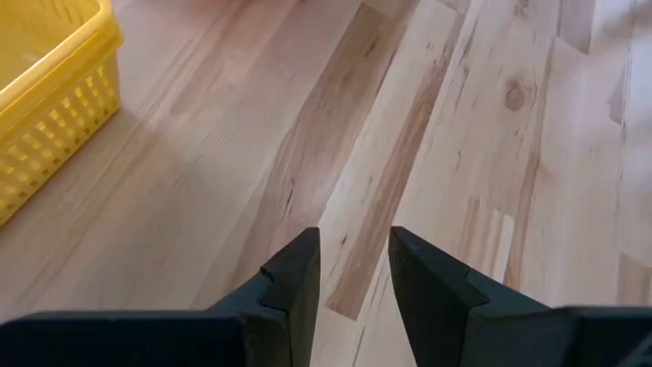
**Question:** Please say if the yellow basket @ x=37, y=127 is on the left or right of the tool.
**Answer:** left

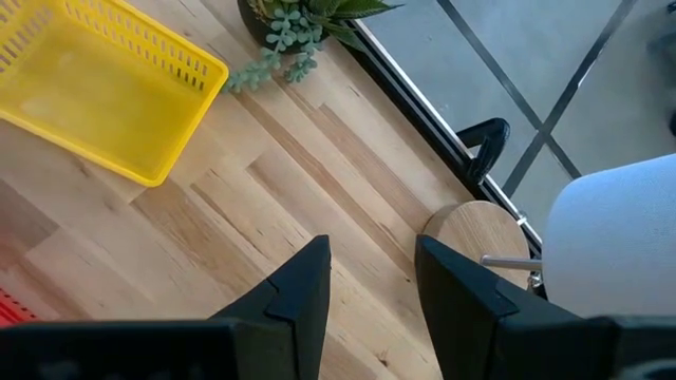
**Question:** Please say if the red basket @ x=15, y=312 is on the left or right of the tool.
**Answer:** left

